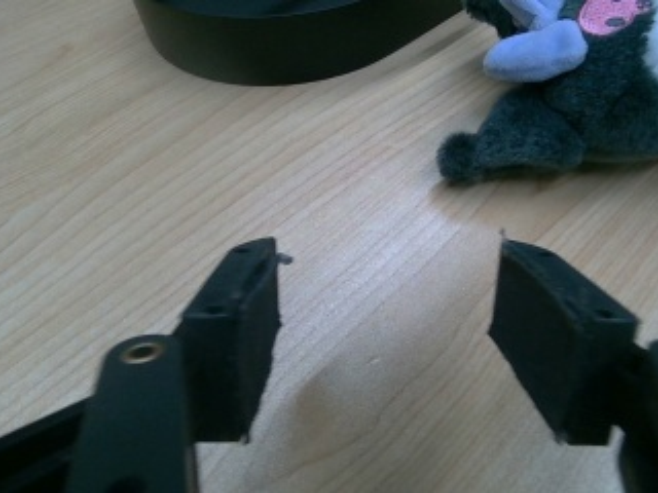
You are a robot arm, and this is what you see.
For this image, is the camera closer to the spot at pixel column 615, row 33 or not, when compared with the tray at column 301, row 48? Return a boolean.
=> true
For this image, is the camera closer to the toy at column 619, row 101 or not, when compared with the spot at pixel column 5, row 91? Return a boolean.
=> true
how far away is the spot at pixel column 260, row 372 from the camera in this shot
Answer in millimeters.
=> 83 millimeters
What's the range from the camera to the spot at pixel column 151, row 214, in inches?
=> 6.3 inches
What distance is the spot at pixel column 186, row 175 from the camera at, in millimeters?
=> 169 millimeters
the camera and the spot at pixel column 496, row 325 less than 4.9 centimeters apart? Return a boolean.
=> false
